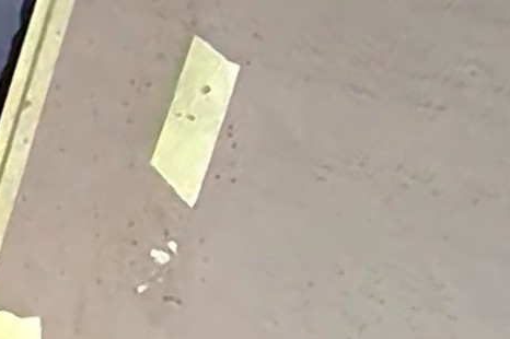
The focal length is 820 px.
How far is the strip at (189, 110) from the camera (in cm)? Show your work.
Opposite edges: (216, 50), (172, 187)
Physical size ≈ 5.2 cm
Size in the image = sqrt((216 - 172)^2 + (187 - 50)^2) = 144 px
Distance = focal length * physical size / size in the image = 820 * 5.2 / 144 = 29.6 cm
